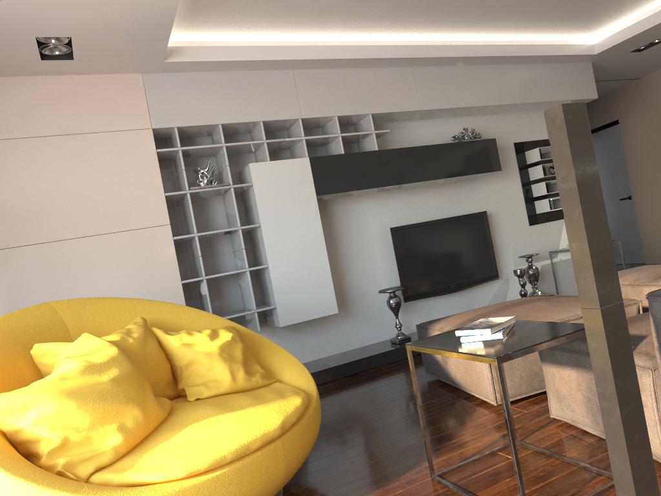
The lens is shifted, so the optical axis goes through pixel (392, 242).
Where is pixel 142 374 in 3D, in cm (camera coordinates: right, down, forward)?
(-100, 52, 226)

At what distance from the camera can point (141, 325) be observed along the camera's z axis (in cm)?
266

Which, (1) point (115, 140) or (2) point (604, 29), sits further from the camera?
(2) point (604, 29)

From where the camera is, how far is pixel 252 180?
14.3ft

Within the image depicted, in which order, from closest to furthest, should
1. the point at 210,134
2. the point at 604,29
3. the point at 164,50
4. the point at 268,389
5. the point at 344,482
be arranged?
1. the point at 344,482
2. the point at 268,389
3. the point at 164,50
4. the point at 210,134
5. the point at 604,29

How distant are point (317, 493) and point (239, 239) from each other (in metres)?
2.37

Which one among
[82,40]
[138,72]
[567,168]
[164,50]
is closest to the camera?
[567,168]

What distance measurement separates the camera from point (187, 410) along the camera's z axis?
2.30 m

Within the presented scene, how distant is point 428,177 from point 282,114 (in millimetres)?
1396

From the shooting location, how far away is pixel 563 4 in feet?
15.8

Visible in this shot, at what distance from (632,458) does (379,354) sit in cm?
314

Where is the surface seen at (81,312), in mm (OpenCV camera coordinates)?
(-1463, 328, 2668)

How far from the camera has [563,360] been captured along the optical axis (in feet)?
8.17

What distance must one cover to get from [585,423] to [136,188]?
326cm

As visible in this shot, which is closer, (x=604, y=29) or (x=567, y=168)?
(x=567, y=168)

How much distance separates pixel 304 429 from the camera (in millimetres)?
2369

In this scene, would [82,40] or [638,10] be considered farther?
[638,10]

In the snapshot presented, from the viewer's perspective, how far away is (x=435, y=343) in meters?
2.20

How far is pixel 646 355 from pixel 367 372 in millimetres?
2750

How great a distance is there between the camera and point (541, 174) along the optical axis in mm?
5952

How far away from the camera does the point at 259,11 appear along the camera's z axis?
387 centimetres

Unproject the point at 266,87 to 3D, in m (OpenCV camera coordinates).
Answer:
(-1.00, -1.22, 4.48)

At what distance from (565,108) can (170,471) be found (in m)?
1.67
